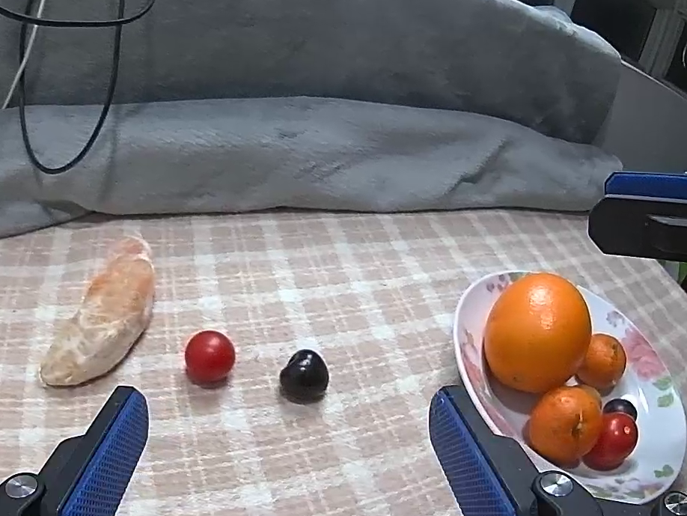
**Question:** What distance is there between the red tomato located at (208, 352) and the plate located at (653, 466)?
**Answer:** around 25.6 cm

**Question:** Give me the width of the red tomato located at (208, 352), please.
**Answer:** around 2.5 cm

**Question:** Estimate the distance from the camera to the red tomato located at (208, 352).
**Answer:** around 21.5 cm

